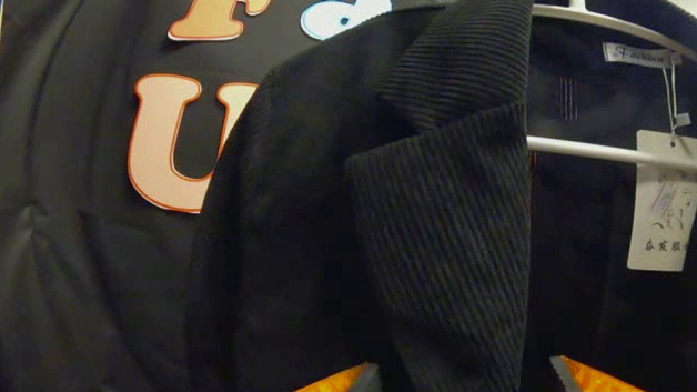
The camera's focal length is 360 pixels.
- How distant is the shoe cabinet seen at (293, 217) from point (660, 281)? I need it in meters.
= can't see any shoe cabinet
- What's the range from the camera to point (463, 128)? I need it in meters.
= 0.134
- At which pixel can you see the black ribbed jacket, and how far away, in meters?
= (433, 244), 0.133 m
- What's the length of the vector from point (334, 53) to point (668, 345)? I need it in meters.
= 0.269
